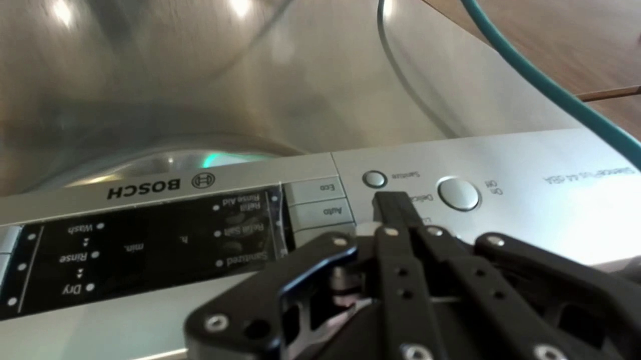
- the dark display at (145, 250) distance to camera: 16.2 cm
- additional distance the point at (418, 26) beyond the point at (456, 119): 13.3 cm
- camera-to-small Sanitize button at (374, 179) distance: 19.1 cm
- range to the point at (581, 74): 33.2 cm
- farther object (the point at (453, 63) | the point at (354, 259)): the point at (453, 63)
